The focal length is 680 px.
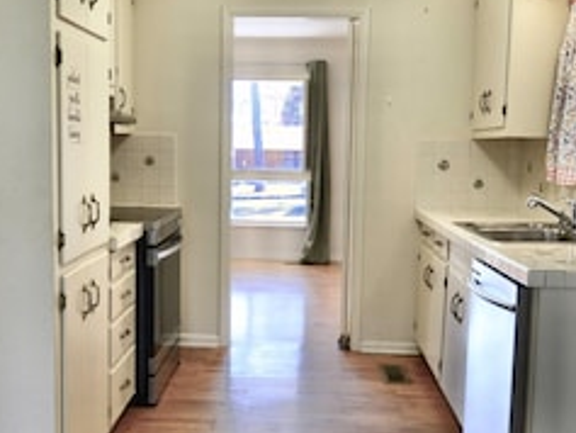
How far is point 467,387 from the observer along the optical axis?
106 inches

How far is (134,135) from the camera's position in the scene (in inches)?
159

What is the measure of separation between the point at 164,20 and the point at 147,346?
6.41 ft

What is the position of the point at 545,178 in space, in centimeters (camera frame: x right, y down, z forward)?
(132, -20, 374)

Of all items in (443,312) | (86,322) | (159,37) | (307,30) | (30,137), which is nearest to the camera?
(30,137)

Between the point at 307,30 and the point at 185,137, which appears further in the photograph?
the point at 307,30

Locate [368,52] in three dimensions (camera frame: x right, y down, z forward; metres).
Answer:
(0.45, -0.96, 4.05)

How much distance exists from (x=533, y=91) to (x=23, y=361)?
2705 millimetres

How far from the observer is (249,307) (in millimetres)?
5258

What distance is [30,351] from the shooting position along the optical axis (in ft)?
6.73

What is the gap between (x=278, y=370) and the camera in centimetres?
377

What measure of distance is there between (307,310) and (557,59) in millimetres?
2576

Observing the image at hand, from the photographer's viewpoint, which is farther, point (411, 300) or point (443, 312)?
point (411, 300)

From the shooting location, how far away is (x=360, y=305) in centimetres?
417

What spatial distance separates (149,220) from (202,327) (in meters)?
1.01

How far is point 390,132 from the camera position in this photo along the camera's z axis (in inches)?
162

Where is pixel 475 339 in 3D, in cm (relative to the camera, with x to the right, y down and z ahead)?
(67, 45, 260)

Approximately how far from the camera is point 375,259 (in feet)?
13.6

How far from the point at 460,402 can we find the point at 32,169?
1918 millimetres

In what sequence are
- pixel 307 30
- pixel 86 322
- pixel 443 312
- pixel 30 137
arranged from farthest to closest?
pixel 307 30
pixel 443 312
pixel 86 322
pixel 30 137

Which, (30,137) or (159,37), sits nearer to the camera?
(30,137)

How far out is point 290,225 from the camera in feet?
24.1

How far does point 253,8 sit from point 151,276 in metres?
1.76
